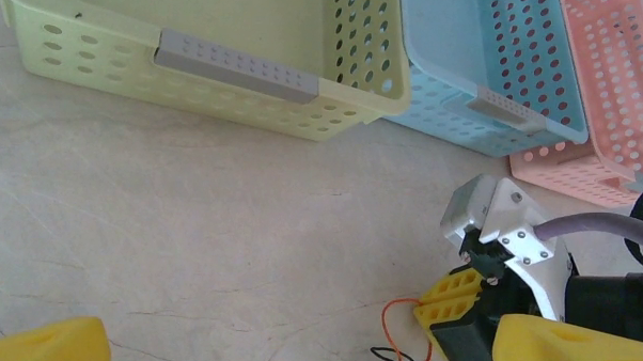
- Suppose you drive the end effector forward by 70 centimetres. Would you still come up short of the pink basket @ <598, 170>? Answer yes or no.
- No
- Find the depth of the blue basket @ <513, 68>. Use cm.
- 41.9 centimetres
- How big is the sideways gap from the hand to the pink basket @ <598, 170>, and which way, in cm?
- Right: 27.0 centimetres
- Is the blue basket @ <513, 68> on the left or right of the gripper as seen in the photo?
- Right
